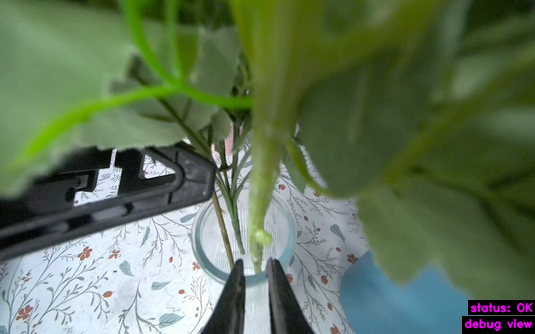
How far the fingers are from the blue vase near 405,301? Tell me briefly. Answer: Around 15.5 centimeters, I'd say.
